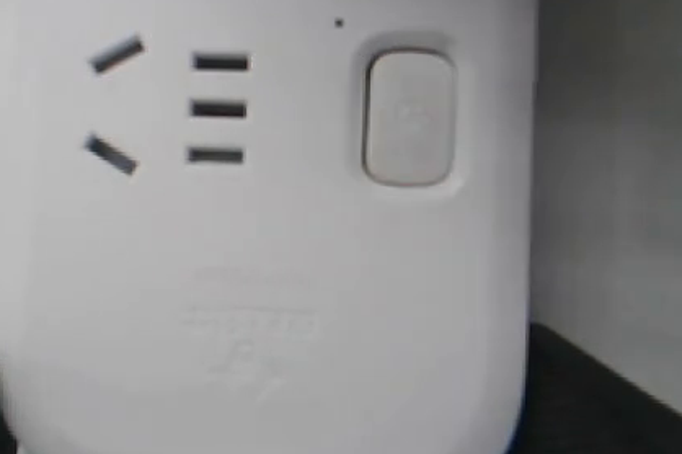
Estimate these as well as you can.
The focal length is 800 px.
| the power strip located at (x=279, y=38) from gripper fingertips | 6 cm. |
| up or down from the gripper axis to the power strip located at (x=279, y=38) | Up. |
